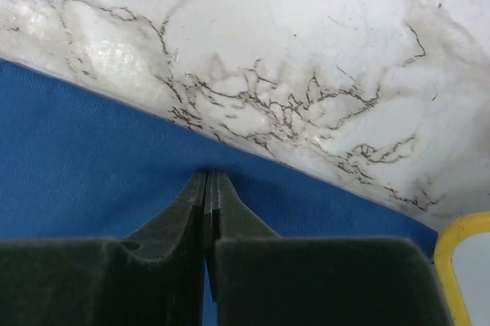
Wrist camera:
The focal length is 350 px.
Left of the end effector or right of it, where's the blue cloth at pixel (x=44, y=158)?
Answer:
The blue cloth? left.
